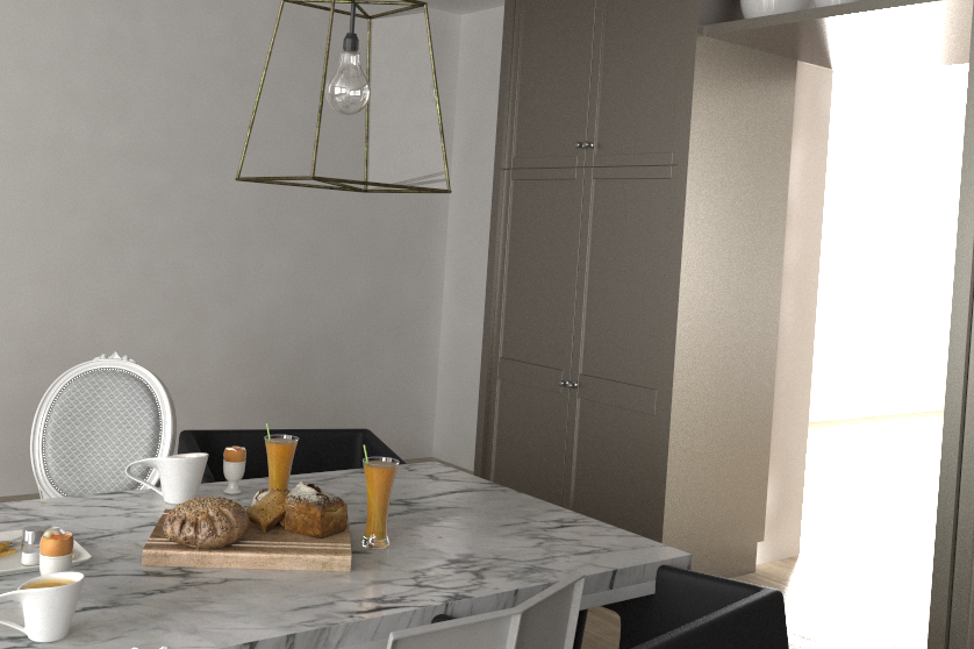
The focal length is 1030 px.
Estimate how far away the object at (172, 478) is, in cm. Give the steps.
Endpoints: (125, 471), (207, 461)
Physical size ~ 17.5 cm
Size in the image = sqrt((207 - 125)**2 + (471 - 461)**2) = 83 px
Distance = focal length * physical size / size in the image = 1030 * 17.5 / 83 = 217.2 cm
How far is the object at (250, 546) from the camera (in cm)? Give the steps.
Endpoints: (148, 540), (351, 553)
Physical size ~ 38.2 cm
Size in the image = sqrt((351 - 148)**2 + (553 - 540)**2) = 203 px
Distance = focal length * physical size / size in the image = 1030 * 38.2 / 203 = 193.8 cm
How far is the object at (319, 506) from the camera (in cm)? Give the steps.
Endpoints: (285, 509), (347, 509)
Physical size ~ 11.8 cm
Size in the image = 347 - 285 = 62 px
Distance = focal length * physical size / size in the image = 1030 * 11.8 / 62 = 196.0 cm
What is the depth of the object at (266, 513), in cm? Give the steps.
Endpoints: (265, 489), (265, 532)
Physical size ~ 8.0 cm
Size in the image = 532 - 489 = 43 px
Distance = focal length * physical size / size in the image = 1030 * 8.0 / 43 = 191.6 cm
